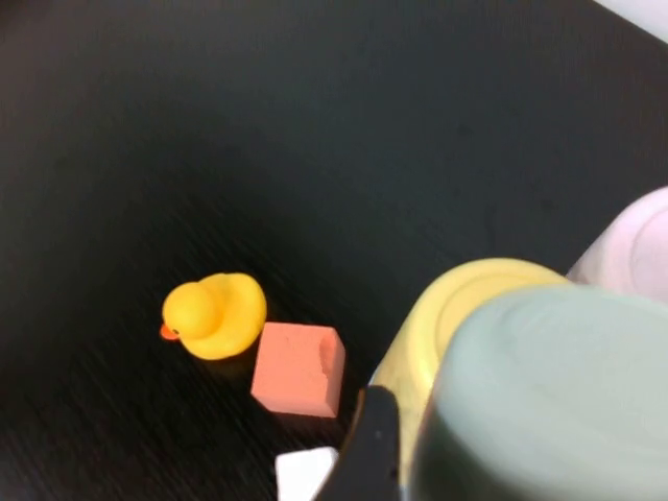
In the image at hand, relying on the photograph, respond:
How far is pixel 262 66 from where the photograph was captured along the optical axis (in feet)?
1.36

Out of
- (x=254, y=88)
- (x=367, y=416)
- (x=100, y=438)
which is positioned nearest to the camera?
(x=367, y=416)

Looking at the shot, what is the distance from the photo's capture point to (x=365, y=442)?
9.2 cm

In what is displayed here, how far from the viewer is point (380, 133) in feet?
1.24

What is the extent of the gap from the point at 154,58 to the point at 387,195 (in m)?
0.20

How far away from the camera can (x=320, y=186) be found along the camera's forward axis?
0.37m

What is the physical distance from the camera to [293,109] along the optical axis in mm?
394

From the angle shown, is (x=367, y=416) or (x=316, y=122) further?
(x=316, y=122)

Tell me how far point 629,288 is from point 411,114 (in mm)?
224

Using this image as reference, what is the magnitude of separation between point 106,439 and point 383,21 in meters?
0.30

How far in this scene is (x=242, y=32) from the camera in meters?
0.43

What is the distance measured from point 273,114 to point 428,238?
13.0 cm

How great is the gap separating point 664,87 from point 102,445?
36.2cm

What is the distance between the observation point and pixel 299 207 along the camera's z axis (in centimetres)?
36.1

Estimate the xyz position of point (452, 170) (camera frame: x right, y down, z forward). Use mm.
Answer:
(72, -50, 359)

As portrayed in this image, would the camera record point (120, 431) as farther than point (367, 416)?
Yes

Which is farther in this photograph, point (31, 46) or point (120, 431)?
point (31, 46)

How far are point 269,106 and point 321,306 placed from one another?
0.14 meters

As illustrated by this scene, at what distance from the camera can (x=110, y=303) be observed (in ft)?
1.14

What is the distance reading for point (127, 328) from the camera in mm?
340

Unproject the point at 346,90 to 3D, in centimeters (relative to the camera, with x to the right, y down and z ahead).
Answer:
(1.3, -10.6, 39.6)

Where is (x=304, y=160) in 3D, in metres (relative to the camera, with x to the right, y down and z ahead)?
(-0.013, -0.059, 0.376)

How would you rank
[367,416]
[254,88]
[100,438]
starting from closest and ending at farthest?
1. [367,416]
2. [100,438]
3. [254,88]
